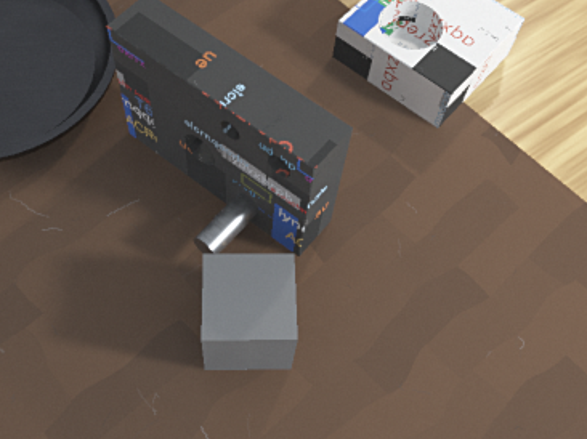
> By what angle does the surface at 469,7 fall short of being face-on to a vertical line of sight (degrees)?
0
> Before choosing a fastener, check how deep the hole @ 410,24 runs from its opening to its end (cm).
1.5
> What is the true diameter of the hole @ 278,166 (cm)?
1.2
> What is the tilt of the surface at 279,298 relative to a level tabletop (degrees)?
0
